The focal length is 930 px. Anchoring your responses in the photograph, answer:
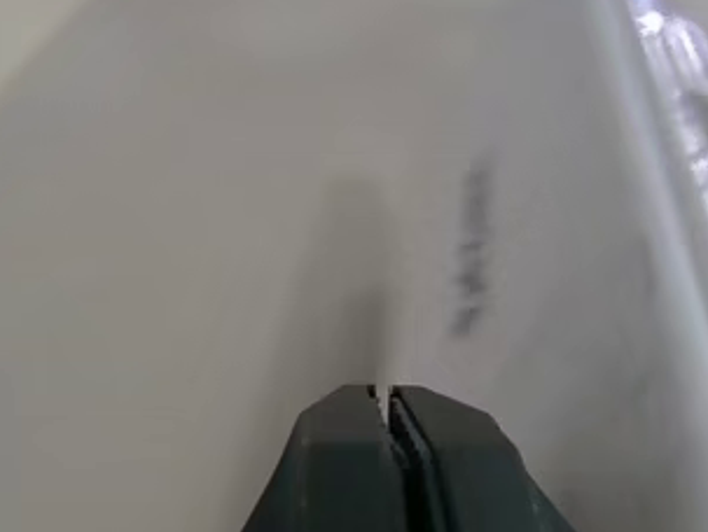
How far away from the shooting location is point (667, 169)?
0.12 metres

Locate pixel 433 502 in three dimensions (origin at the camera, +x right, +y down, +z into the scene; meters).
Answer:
(0.006, 0.019, 0.072)

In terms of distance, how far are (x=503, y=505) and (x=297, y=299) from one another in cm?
15.9

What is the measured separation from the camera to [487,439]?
0.265 ft

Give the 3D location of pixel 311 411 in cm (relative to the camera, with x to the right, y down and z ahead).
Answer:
(-0.4, 1.4, 8.5)

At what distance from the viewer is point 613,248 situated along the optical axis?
0.12 m

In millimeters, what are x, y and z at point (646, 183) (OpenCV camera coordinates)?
(36, -10, 117)

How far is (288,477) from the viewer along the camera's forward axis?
0.07m

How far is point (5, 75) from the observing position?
0.33 metres

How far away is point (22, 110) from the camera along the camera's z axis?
1.013ft

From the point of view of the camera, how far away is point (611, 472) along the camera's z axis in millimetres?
97

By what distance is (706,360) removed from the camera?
9.1 cm

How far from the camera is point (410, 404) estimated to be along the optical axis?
9.0 centimetres
